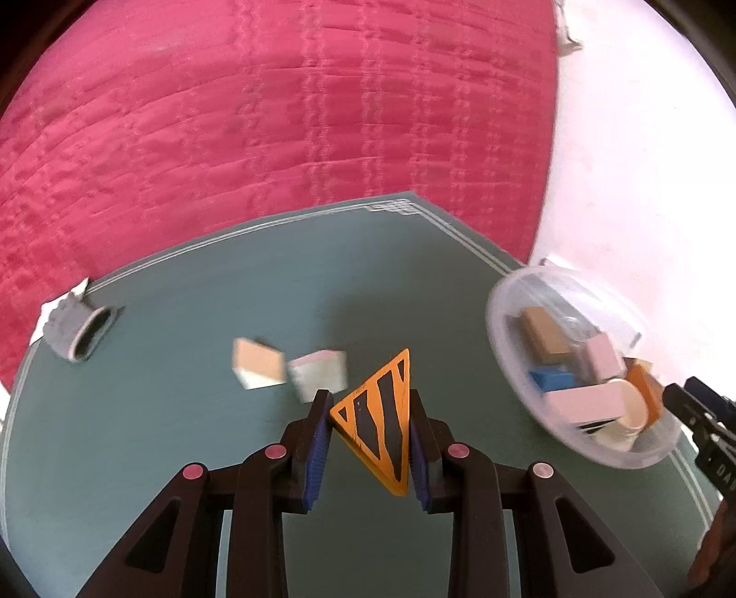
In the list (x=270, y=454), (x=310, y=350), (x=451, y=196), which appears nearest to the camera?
(x=270, y=454)

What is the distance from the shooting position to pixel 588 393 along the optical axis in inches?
5.86

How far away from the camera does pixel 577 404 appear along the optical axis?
14.9 centimetres

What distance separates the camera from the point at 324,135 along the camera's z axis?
0.383m

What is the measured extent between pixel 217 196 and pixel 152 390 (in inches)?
12.65

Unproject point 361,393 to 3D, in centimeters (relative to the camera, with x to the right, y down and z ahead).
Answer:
(-0.2, 2.6, 10.2)

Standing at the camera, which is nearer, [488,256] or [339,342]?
[339,342]

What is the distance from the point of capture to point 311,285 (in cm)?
28.4

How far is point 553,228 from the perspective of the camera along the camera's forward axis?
0.709 meters

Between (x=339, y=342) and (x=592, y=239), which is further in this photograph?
(x=592, y=239)

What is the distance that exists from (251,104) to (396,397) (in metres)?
0.443

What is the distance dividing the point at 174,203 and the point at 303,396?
38.6 centimetres

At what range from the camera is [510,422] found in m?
0.170

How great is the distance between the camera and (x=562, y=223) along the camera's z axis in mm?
669

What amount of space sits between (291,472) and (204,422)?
137mm

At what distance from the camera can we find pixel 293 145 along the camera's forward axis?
1.230ft

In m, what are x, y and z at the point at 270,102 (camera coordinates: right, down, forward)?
(-0.146, -0.329, 0.312)
